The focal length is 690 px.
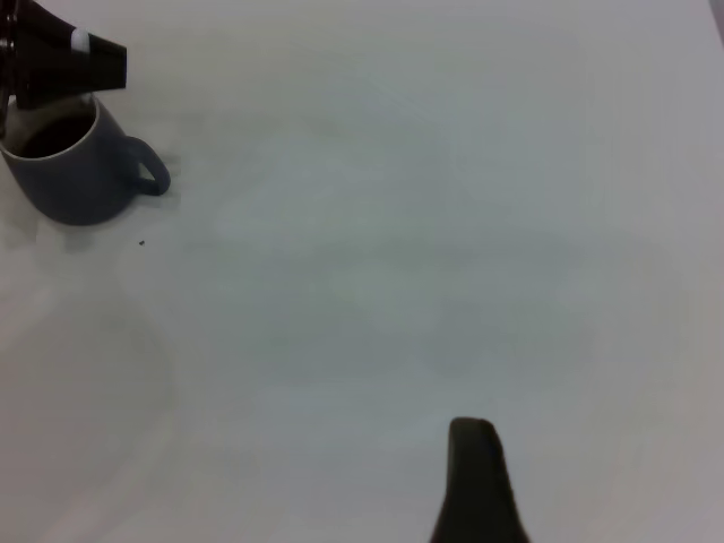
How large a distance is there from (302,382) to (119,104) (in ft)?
1.117

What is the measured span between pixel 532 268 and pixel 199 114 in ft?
1.108

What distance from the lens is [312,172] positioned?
0.612m

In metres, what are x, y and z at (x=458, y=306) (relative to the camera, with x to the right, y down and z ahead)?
(0.081, 0.023, 0.540)

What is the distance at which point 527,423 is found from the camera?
1.613 ft

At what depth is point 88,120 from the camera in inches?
22.47

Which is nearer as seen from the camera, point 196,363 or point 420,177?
point 196,363

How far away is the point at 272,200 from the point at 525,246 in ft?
0.717

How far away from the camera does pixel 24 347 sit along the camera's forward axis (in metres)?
0.538

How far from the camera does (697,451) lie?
478 mm

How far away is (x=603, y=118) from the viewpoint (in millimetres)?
629

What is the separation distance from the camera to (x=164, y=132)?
2.105ft

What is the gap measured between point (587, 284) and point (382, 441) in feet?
0.675

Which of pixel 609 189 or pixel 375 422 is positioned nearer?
pixel 375 422

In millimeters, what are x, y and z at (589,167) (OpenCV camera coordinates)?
(203, -95, 602)

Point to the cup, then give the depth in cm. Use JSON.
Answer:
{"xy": [74, 188], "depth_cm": 55.2}

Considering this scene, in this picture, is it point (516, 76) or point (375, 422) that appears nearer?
point (375, 422)

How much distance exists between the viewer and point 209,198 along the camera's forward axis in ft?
1.976
